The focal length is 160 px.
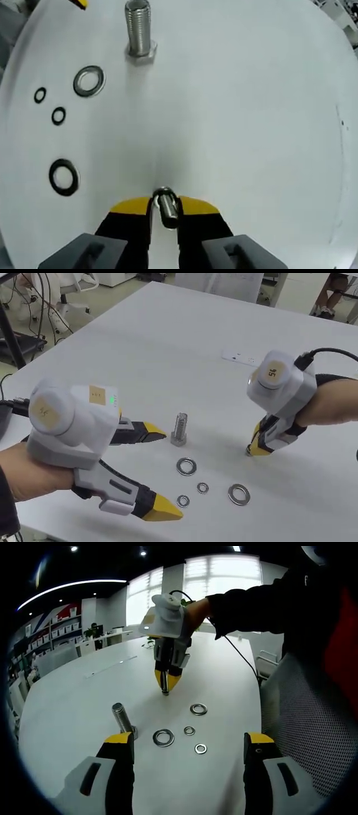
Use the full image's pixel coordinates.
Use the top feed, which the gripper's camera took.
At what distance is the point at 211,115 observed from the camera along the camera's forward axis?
0.15m

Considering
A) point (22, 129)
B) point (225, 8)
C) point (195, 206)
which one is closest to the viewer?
point (195, 206)

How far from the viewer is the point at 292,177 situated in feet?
0.53

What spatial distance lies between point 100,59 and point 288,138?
0.23 m

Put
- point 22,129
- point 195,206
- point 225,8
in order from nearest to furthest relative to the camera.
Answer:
point 195,206
point 22,129
point 225,8

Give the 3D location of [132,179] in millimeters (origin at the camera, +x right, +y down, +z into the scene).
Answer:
(-39, 39, 133)

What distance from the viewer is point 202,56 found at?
0.16 m

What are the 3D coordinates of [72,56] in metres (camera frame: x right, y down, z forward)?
(-0.115, -0.086, 0.138)

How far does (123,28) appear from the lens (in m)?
0.15

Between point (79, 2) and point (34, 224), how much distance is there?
0.737ft

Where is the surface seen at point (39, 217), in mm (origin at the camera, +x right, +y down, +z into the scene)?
(-142, 91, 108)

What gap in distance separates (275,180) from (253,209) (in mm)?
41

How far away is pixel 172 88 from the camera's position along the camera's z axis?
15.0 centimetres

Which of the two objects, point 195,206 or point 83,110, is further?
point 83,110

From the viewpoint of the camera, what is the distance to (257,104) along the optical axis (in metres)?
0.16

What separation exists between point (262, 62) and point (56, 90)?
24.3 centimetres

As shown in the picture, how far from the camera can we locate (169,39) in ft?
0.52

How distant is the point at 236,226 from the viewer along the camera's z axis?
0.14 meters

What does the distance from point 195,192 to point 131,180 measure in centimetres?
5.7

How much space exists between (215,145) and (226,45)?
118 millimetres

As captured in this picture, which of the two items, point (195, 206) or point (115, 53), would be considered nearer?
point (195, 206)

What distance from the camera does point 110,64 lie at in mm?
144

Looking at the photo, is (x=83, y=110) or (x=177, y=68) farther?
(x=177, y=68)
